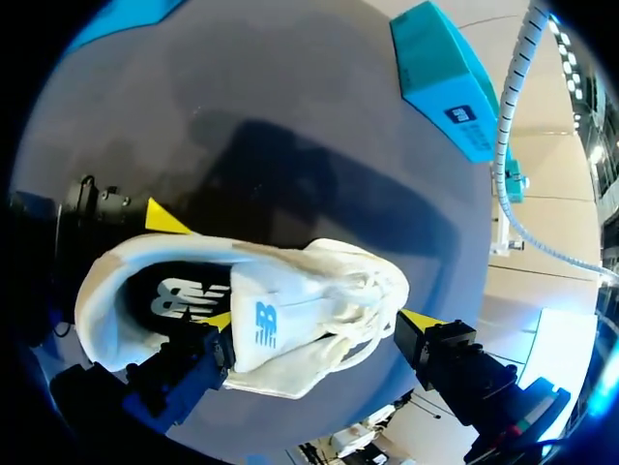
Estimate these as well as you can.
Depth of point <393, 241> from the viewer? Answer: I'd say 0.278 m.
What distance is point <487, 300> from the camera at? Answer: 1.407 m.
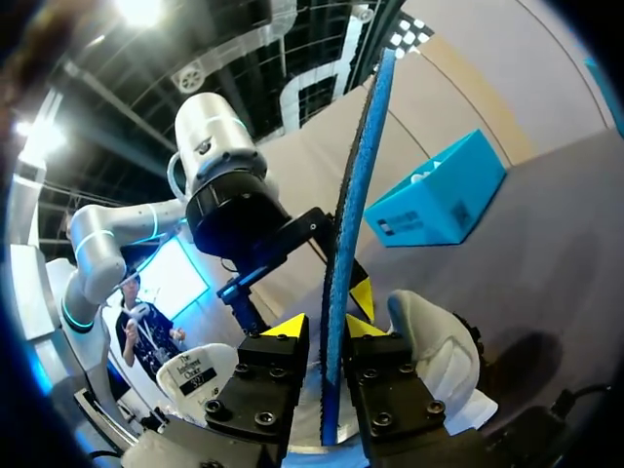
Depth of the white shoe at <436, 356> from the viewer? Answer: I'd say 0.083 m.
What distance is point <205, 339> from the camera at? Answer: 1.632 m.
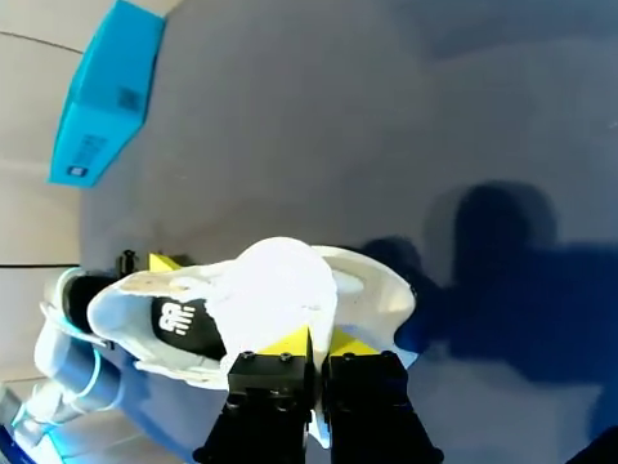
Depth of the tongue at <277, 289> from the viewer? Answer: I'd say 0.122 m.
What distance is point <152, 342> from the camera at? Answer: 0.230 m.
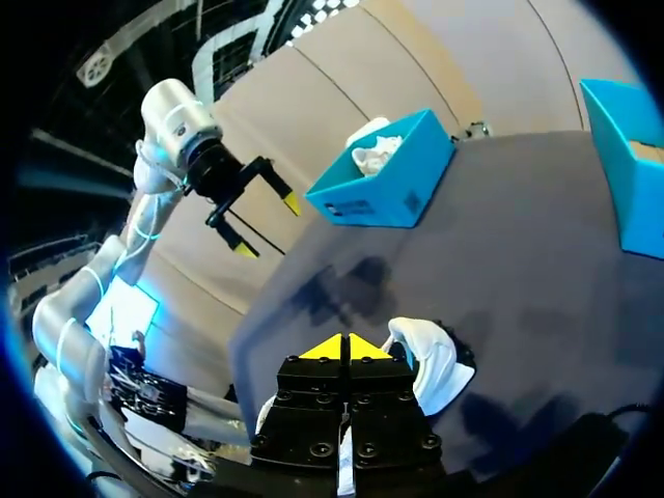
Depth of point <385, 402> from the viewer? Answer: I'd say 0.067 m.
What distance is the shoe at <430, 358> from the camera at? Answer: 0.173 m.
